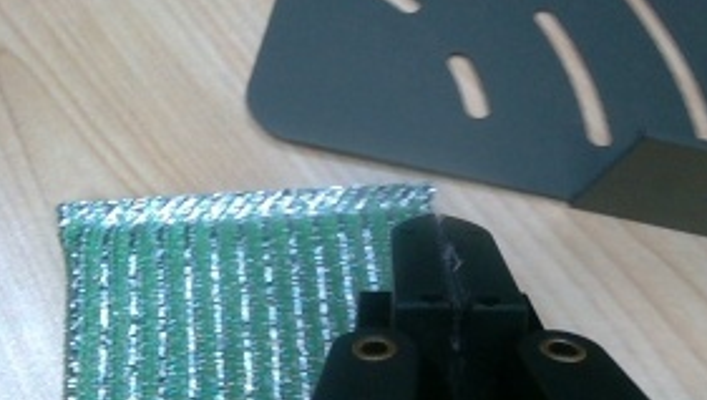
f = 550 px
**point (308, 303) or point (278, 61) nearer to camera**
point (308, 303)

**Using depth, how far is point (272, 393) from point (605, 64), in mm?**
155

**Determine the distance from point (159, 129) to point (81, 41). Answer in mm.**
39

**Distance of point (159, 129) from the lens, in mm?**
162

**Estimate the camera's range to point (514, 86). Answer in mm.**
179

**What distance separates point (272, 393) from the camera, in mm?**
117

